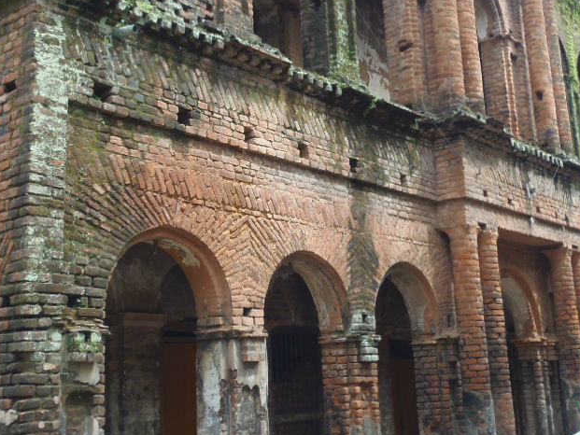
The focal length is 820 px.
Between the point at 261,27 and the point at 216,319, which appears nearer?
the point at 216,319

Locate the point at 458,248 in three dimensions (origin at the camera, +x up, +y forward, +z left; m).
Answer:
(-0.44, 11.67, -2.38)

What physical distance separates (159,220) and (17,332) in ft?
5.66

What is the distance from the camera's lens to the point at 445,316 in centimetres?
1160

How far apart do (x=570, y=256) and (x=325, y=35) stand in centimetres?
642

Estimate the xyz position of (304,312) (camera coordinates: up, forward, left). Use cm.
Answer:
(-142, 1250, -23)

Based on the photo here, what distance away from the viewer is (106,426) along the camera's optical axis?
9.62 meters

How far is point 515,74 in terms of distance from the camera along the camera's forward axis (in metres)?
15.3

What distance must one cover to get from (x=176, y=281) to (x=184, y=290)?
20 centimetres

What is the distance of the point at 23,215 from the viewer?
655 centimetres

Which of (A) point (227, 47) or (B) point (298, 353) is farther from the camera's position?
(B) point (298, 353)

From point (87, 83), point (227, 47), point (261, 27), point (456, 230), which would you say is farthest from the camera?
point (261, 27)

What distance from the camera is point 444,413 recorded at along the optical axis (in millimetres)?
11309

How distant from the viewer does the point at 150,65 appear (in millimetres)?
7810

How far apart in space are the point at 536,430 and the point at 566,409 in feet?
4.20

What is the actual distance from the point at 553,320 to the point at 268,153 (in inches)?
300

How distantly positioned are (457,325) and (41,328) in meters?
6.64

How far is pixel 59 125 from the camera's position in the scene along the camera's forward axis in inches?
270

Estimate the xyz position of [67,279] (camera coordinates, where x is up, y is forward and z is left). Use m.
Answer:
(-0.50, 6.72, 1.81)

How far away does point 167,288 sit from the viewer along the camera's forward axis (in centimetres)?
1074

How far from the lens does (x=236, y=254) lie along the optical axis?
8427 millimetres

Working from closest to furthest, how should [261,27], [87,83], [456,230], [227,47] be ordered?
1. [87,83]
2. [227,47]
3. [456,230]
4. [261,27]

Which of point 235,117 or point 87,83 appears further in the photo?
point 235,117
